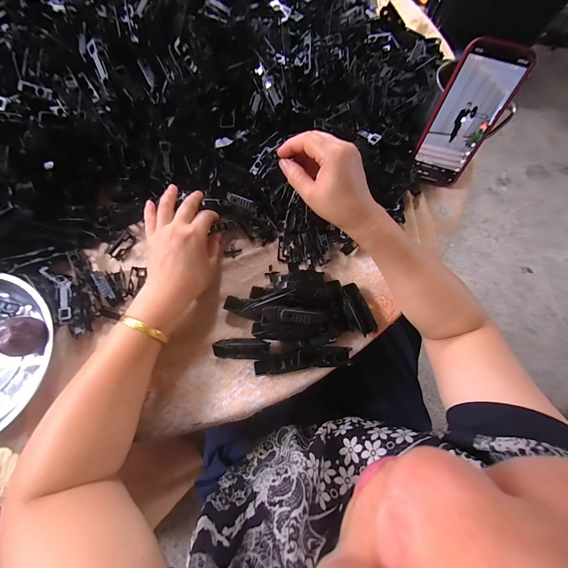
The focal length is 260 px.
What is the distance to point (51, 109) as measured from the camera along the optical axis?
12.56 inches

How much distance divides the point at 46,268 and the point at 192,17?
341 millimetres

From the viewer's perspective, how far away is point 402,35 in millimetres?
399

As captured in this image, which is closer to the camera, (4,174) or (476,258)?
(4,174)

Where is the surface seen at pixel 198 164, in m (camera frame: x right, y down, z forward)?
(-0.111, -0.156, 0.345)

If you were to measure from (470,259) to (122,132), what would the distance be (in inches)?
53.82

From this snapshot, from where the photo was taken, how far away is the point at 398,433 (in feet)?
0.905

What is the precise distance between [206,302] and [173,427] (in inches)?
5.67

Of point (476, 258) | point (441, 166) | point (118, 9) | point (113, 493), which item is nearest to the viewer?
point (113, 493)

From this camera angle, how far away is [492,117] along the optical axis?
1.074 ft

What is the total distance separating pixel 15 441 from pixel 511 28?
1596 mm

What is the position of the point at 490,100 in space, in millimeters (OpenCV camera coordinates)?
(249, -221, 318)

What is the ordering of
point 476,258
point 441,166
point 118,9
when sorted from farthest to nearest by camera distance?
point 476,258
point 441,166
point 118,9

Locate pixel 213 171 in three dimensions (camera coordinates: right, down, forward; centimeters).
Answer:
(-9.3, -14.8, 34.7)

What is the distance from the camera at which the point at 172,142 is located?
1.102 feet

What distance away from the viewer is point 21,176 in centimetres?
31.7

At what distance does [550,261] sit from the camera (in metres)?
1.237

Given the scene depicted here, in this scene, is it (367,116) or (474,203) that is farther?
(474,203)

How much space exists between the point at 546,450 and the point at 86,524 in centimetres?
35.4

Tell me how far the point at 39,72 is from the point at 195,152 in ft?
0.614

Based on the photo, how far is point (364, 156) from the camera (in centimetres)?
33.4

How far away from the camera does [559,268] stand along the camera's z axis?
4.052 feet
